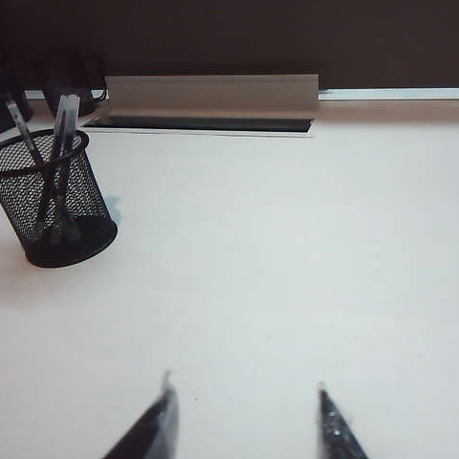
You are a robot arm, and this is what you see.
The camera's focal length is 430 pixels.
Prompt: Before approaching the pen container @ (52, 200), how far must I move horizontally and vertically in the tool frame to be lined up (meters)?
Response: left: 0.191, then down: 0.089

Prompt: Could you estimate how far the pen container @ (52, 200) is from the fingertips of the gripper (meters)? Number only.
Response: 0.332

